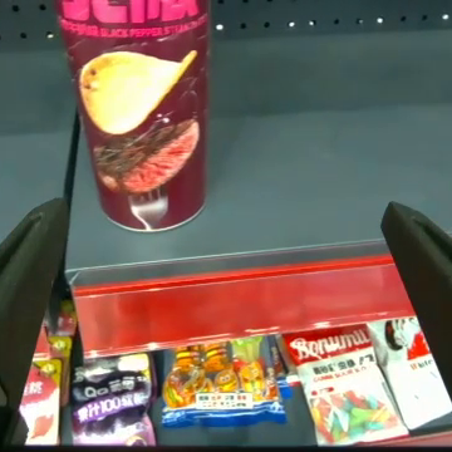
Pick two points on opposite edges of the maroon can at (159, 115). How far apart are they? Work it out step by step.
True size ≈ 5.9 cm
Endpoints: (80, 115), (206, 115)
Size in pixels = 206 − 80 = 126 px
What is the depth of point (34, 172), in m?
0.274
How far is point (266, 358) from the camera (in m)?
0.590
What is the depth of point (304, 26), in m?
0.431
